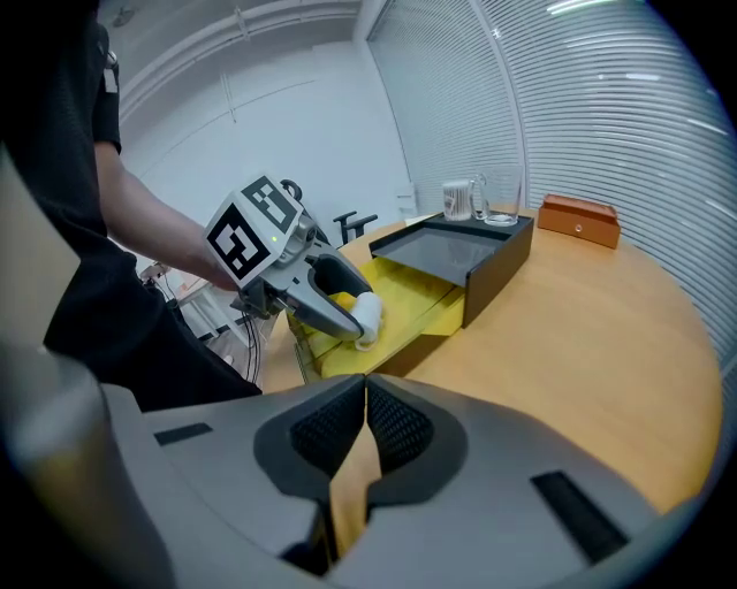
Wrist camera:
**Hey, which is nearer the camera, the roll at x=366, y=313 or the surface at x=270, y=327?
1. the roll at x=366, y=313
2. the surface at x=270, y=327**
1.

